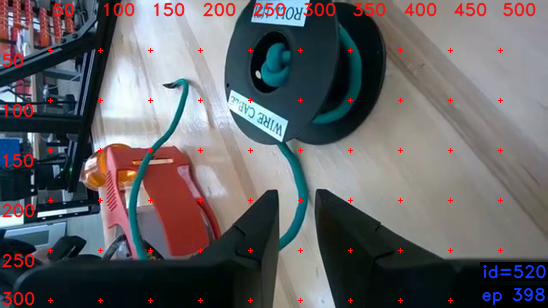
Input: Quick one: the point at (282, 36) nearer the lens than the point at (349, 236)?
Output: Nope.
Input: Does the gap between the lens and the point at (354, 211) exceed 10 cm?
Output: Nope.
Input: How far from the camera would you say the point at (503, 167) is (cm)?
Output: ~8.5 cm.
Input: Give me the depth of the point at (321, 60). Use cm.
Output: ~9.9 cm.
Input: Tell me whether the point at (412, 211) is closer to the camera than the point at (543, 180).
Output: Nope.
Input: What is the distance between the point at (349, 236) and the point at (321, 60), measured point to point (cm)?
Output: ~6.1 cm.
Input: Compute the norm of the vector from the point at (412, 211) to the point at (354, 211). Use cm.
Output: ~4.0 cm.
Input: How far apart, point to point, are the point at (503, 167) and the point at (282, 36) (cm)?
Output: ~9.0 cm.
